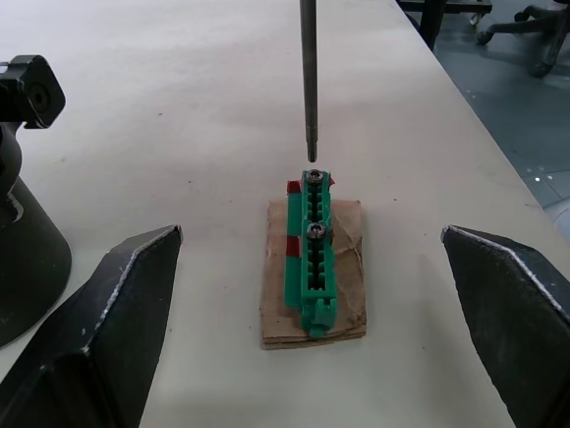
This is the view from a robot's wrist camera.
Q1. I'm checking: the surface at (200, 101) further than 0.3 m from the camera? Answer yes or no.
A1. no

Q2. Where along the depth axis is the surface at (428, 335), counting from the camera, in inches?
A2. Roughly 3.9 in from the viewpoint.

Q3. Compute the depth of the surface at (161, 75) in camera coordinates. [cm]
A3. Close to 18.9 cm.

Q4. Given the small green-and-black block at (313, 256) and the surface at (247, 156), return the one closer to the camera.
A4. It's the small green-and-black block at (313, 256).

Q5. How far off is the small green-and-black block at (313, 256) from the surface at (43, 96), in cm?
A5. It's about 7.4 cm.

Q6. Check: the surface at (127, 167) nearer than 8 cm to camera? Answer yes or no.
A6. no

